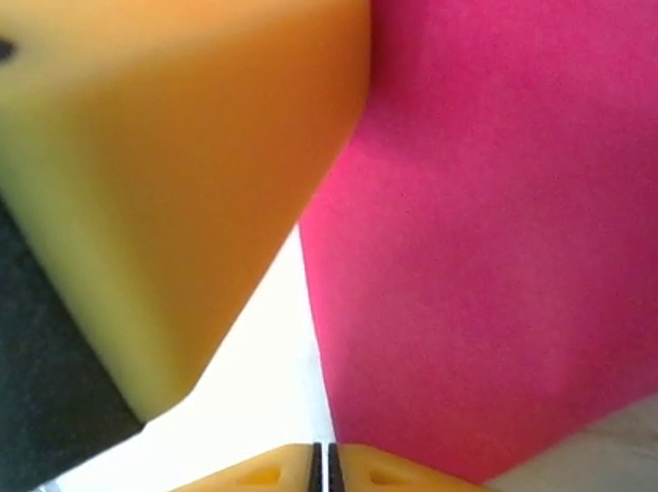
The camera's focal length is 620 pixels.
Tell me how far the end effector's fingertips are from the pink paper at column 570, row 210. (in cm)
5.9
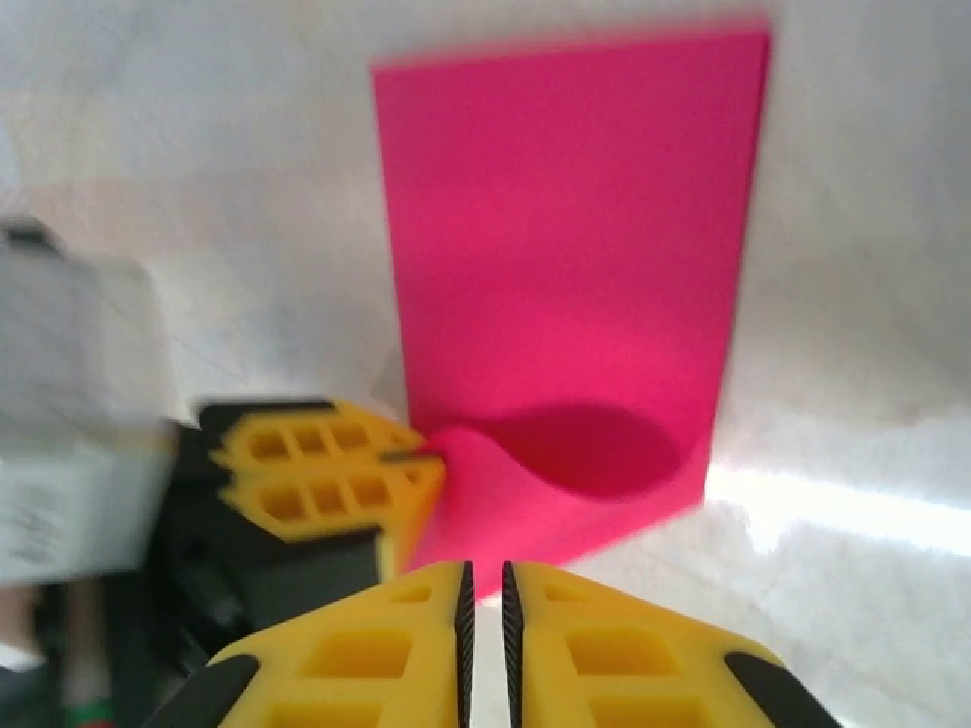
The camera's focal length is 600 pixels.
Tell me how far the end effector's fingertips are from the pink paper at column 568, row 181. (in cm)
8.8
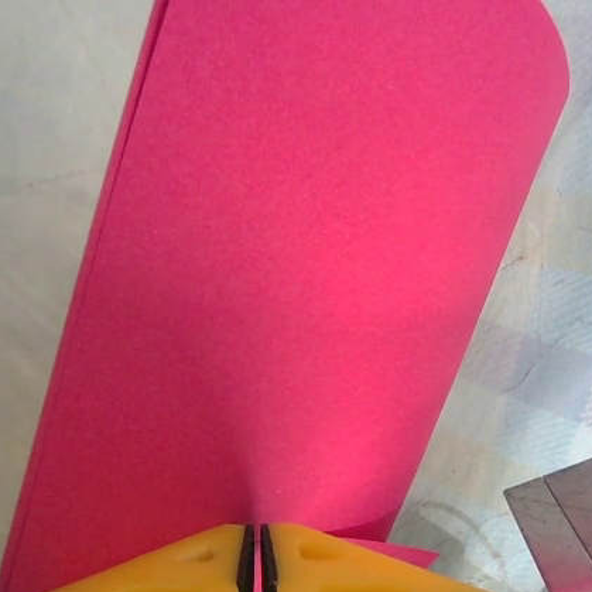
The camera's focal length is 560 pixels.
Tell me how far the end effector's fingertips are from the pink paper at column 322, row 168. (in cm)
6.2
